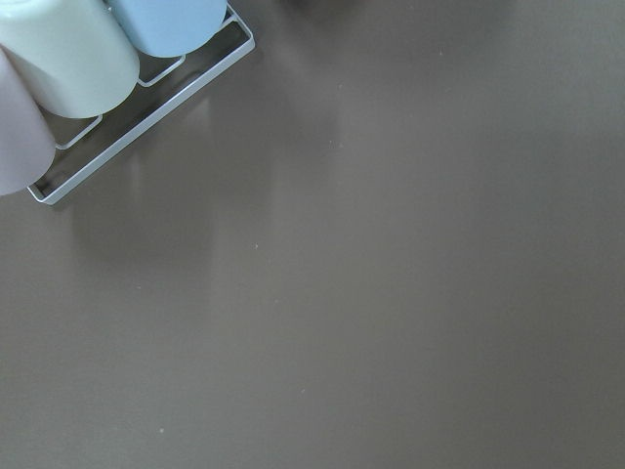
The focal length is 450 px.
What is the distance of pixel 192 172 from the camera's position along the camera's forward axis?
1.270ft

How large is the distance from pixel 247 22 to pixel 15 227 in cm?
26.6

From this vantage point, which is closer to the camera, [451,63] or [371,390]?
[371,390]

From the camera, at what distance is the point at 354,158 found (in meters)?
0.385

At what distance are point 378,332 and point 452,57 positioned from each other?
24.4 centimetres

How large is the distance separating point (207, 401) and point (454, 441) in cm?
20.1

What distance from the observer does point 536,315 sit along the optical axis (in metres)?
0.370

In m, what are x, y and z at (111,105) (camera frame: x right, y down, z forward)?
(-0.135, -0.089, 0.305)

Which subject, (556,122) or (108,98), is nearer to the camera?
(108,98)

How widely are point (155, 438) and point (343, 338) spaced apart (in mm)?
171

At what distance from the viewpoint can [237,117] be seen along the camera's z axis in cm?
39.1

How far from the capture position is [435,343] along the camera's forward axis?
0.370m

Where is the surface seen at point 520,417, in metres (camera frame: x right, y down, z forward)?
(0.167, 0.145, 0.363)

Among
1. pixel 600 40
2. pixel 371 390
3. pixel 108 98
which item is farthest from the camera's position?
pixel 600 40

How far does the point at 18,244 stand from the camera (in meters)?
0.384

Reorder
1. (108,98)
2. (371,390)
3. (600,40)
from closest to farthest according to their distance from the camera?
(108,98), (371,390), (600,40)

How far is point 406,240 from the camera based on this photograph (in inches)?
14.88

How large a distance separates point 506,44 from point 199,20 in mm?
261

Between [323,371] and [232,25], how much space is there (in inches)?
11.91

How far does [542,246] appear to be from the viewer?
37.6cm

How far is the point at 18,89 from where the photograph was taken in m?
0.267

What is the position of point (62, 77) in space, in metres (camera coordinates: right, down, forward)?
(-0.152, -0.097, 0.275)
